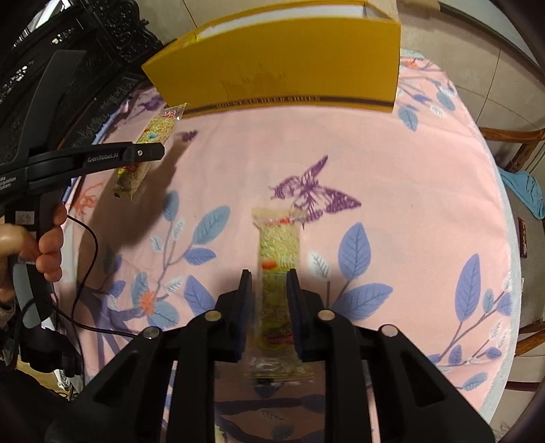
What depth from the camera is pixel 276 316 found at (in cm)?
13.0

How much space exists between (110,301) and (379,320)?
0.282 metres

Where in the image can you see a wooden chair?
(518, 136)

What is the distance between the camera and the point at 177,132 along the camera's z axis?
0.280 metres

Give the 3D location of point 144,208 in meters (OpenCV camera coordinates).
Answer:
(-0.158, -0.019, 0.229)

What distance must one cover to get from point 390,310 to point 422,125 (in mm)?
208

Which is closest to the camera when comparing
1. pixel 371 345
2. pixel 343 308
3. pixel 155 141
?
pixel 371 345

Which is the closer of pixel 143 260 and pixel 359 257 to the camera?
pixel 359 257

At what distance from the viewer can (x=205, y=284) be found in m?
0.168

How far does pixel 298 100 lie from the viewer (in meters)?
0.223

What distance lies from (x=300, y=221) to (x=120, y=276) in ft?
0.707

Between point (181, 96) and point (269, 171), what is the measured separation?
19.5cm

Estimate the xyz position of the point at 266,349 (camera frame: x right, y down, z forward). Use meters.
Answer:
(-0.003, 0.086, 0.125)

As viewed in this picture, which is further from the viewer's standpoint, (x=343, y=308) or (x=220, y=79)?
(x=220, y=79)

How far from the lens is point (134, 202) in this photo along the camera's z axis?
0.241 metres

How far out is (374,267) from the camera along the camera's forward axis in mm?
141

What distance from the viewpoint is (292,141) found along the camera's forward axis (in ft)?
0.691

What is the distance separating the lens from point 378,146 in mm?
183
